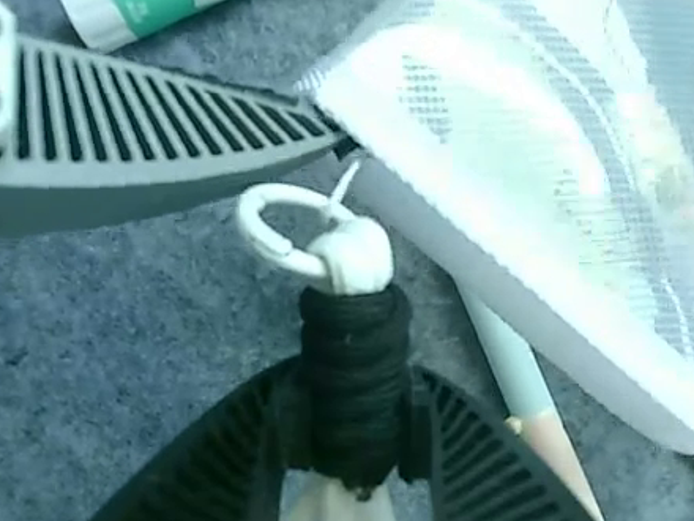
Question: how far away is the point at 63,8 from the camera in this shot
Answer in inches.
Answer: It's about 8.0 inches away.

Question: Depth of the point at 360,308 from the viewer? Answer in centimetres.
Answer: I'd estimate 11.1 centimetres.

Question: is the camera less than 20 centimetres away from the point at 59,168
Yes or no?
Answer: yes

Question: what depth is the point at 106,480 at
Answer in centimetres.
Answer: It's roughly 19.7 centimetres from the lens.

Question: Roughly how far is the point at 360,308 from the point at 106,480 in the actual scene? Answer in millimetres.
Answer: I'd say 120 millimetres.

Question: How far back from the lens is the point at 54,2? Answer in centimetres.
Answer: Somewhere near 20.5 centimetres.

